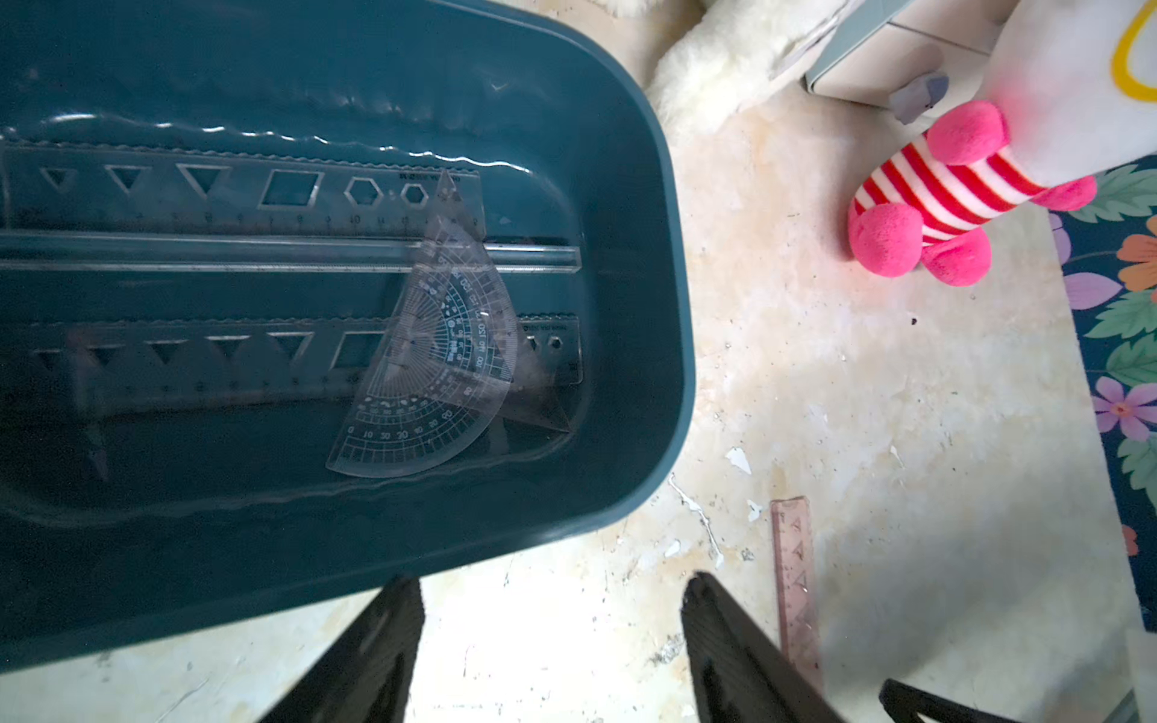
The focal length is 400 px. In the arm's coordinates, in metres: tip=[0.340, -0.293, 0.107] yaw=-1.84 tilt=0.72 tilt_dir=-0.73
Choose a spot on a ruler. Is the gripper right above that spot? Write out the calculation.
Ruler: at (789, 510)
Where the gripper would land: (527, 558)
Offset right in the image ~ 0.188 m
Offset up in the image ~ -0.009 m (measured in the arm's xy plane; from this camera angle, the point appears above the landing spot)
Image right, in the arm's axes = (cos(yaw), sin(yaw)) = (cos(-1.84), sin(-1.84)) = (-0.266, -0.964)
Image up, in the arm's axes = (-sin(yaw), cos(yaw)) = (0.964, -0.266)
Move = offset right * image right + offset up * image up = 0.188 * (-0.266, -0.964) + (-0.009) * (0.964, -0.266) = (-0.059, -0.179) m
Target = tip + move = (0.340, -0.293) + (-0.059, -0.179) = (0.281, -0.472) m
Length of the move = sqrt((-0.059)**2 + (-0.179)**2) = 0.188 m
Lined up (within 0.02 m)? 0.188 >= 0.02, so no
